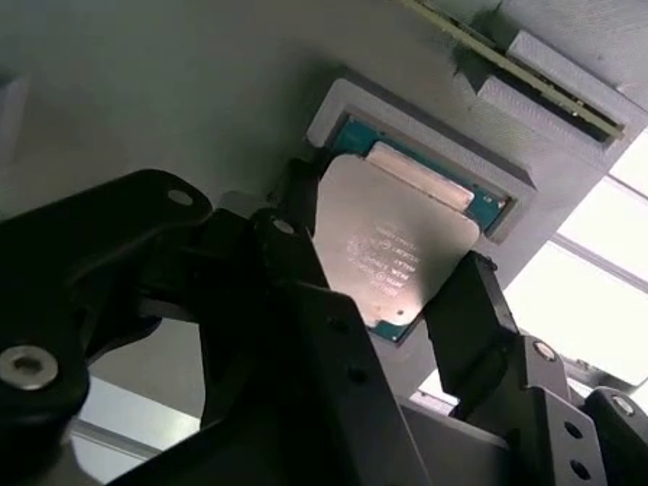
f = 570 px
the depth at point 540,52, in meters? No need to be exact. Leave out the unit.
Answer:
0.11
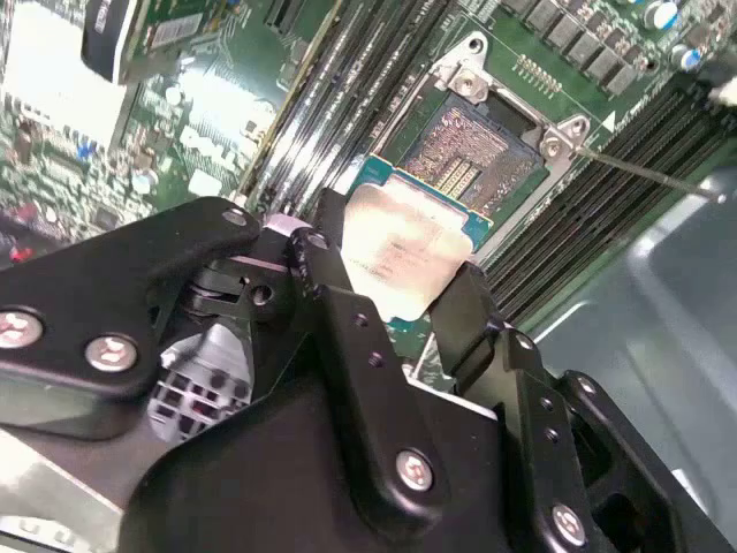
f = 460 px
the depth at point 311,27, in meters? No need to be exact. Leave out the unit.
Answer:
0.18
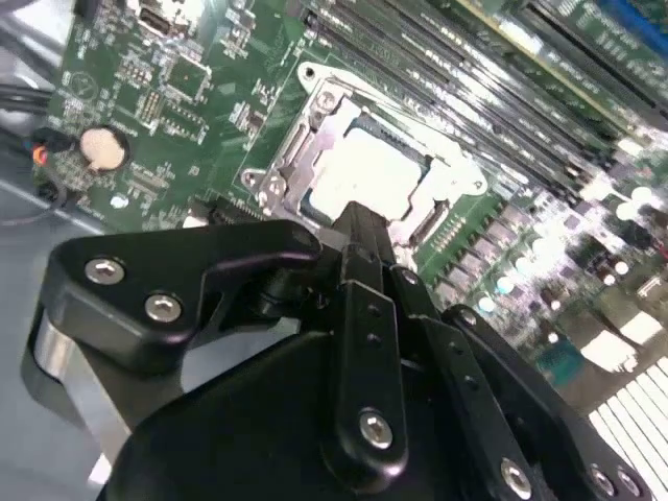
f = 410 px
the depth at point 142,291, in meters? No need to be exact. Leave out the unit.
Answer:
0.07
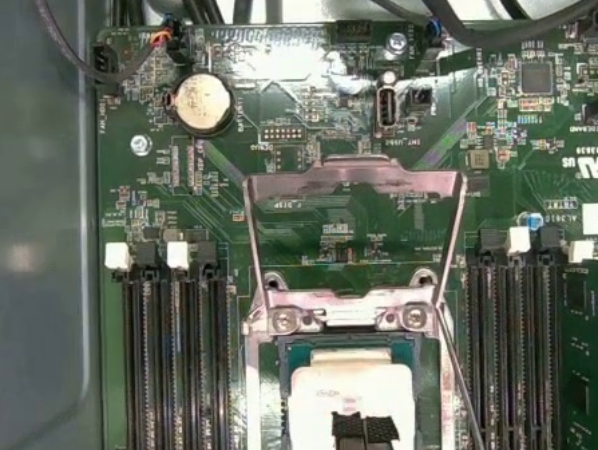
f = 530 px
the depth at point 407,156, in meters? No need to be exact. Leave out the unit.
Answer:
0.20
